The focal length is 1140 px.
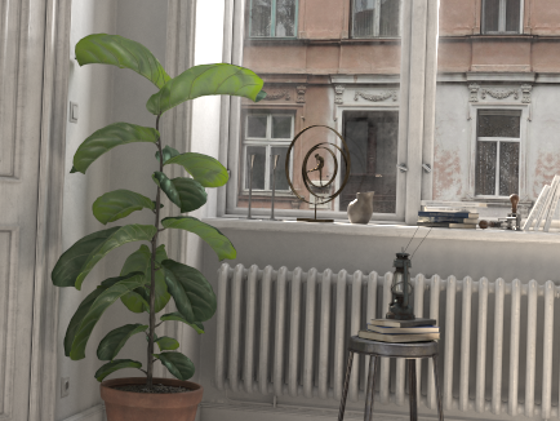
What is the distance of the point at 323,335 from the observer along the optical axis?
188 inches

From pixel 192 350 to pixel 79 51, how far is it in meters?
1.43

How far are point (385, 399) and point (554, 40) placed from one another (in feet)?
5.58

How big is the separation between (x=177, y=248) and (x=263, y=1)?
126cm

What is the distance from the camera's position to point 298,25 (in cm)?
523

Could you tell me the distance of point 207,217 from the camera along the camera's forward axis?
5.10 metres

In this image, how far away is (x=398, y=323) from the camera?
4298mm

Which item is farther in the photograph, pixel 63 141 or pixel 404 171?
pixel 404 171

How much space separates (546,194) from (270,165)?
1.23 meters

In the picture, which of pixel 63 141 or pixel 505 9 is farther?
pixel 505 9

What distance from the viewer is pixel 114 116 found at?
4.87m

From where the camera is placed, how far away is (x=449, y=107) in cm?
509

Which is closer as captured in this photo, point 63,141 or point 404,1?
point 63,141

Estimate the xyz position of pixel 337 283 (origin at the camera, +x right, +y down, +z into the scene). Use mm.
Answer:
(235, 300, 4778)

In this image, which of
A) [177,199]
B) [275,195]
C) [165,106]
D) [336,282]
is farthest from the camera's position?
[275,195]

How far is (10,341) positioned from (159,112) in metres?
1.02

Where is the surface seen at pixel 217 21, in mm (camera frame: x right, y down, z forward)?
(-283, -855, 5141)

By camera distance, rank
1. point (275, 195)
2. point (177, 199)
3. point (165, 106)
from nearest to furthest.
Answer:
1. point (177, 199)
2. point (165, 106)
3. point (275, 195)

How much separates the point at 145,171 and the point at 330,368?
1160 mm

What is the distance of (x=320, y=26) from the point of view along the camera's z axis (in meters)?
5.21

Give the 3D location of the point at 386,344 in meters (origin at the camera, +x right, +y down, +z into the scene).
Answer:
(0.38, 0.48, 4.23)

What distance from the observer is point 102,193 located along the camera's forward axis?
4.82 meters

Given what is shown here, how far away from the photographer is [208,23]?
499 centimetres
